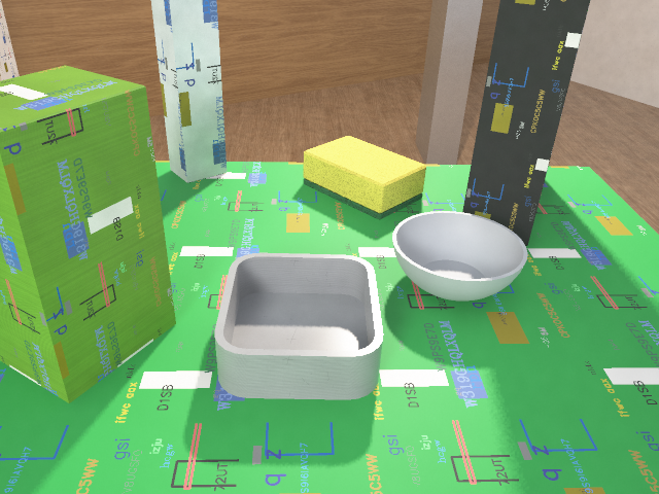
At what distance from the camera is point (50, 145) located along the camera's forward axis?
28.8cm

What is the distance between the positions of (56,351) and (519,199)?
0.38m

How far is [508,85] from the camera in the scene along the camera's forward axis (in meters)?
0.47

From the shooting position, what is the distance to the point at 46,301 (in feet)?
1.03

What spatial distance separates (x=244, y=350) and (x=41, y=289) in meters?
0.11

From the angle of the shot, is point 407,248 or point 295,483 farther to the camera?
point 407,248

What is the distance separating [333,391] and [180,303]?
0.15 meters

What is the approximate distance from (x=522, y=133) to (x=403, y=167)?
0.13m

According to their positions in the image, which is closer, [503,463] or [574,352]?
[503,463]

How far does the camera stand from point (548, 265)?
0.50m

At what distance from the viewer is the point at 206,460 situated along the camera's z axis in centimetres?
32.2

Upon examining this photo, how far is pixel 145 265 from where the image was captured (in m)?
0.37

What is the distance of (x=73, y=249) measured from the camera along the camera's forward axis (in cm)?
31.9

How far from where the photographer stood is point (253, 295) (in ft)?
1.46

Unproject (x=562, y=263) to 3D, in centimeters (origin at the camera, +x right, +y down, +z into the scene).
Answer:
(20.0, 1.5, 50.5)

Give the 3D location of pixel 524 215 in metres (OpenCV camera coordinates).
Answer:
(0.171, -0.027, 0.515)

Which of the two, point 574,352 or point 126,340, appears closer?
point 126,340
